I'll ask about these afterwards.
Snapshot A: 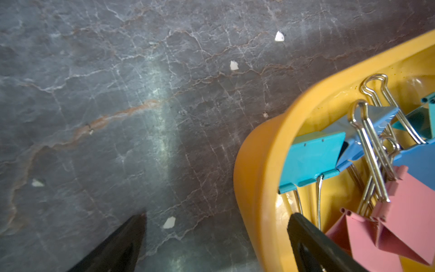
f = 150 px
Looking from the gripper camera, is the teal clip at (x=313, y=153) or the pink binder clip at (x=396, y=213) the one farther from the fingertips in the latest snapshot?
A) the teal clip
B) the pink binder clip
B
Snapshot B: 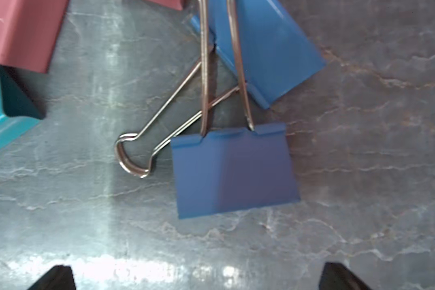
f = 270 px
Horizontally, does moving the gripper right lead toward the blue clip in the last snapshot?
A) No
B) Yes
B
